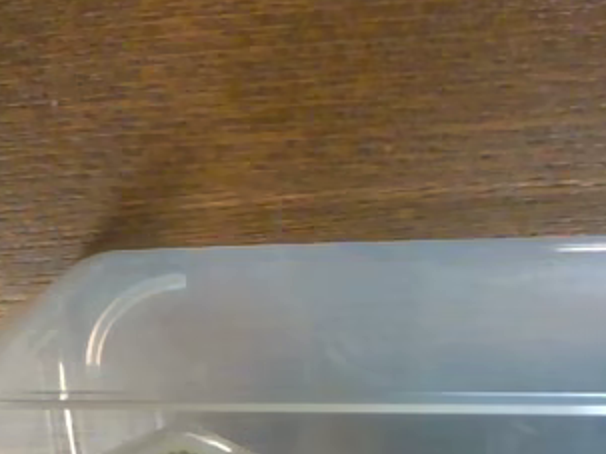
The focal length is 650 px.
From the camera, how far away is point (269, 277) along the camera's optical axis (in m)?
0.134

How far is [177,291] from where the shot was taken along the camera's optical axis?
13.4 cm

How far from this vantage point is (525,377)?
141 mm

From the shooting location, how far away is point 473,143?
0.129 meters

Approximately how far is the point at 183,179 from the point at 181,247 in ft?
0.047

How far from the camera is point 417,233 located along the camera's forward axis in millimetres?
133

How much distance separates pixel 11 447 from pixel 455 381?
0.311 ft

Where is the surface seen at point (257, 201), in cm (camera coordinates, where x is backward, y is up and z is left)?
(-13.1, 0.5, 1.0)

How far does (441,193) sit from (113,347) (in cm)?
7.4

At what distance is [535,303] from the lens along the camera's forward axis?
13.8 cm

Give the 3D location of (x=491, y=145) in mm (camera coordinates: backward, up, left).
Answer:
(-130, 15, -34)

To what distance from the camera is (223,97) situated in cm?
12.6

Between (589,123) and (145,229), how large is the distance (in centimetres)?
8.5

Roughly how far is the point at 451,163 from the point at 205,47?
0.168 ft

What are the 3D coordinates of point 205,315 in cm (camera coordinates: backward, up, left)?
(-13.5, -1.9, 2.1)

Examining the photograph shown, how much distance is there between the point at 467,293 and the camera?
137mm

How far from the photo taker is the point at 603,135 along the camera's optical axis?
0.129 metres

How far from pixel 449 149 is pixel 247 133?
0.125 ft
